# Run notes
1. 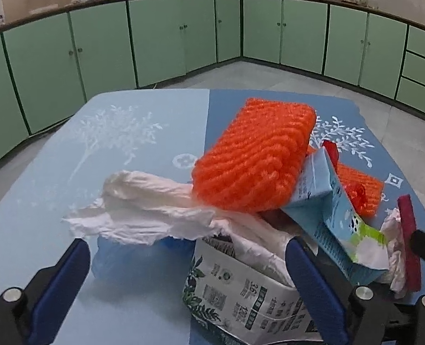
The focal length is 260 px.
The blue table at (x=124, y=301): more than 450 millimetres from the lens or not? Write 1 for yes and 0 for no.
0

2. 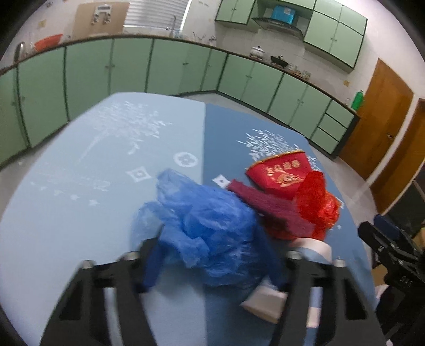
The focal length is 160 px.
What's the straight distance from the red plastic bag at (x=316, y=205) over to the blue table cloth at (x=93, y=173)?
Going straight from the red plastic bag at (x=316, y=205) to the blue table cloth at (x=93, y=173) covers 242 millimetres.

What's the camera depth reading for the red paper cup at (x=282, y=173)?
The distance from the camera to the red paper cup at (x=282, y=173) is 209 millimetres.

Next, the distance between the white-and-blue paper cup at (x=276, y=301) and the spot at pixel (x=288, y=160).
The estimated distance from the spot at pixel (x=288, y=160) to the white-and-blue paper cup at (x=276, y=301) is 182 millimetres.

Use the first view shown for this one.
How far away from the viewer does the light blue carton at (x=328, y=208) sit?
The depth of the light blue carton at (x=328, y=208) is 160 millimetres.

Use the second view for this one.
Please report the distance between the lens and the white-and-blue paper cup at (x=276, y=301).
The white-and-blue paper cup at (x=276, y=301) is at a depth of 84 millimetres.

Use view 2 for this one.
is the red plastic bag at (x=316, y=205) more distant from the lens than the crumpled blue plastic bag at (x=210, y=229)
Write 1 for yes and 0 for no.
1

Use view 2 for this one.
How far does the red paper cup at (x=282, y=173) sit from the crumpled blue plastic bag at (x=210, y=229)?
The crumpled blue plastic bag at (x=210, y=229) and the red paper cup at (x=282, y=173) are 156 millimetres apart.

